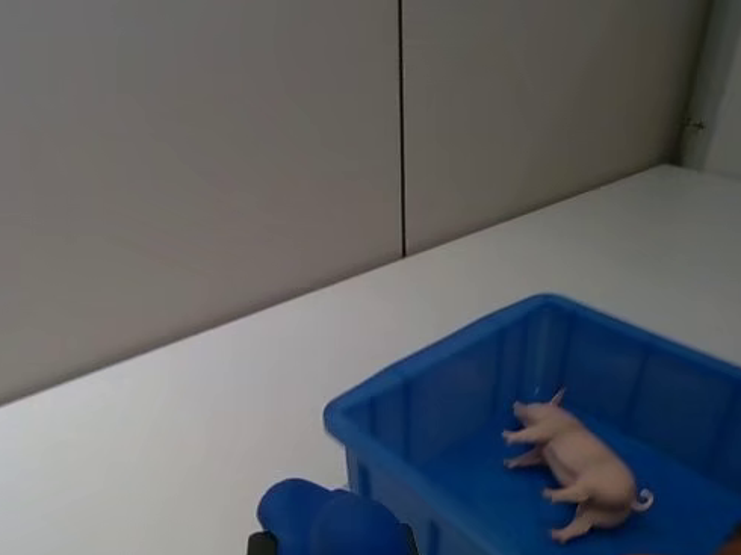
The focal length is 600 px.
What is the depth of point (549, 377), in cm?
37.6
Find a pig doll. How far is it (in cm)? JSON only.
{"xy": [575, 468], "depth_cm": 29.9}
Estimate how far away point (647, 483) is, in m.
0.320
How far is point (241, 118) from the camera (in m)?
0.455
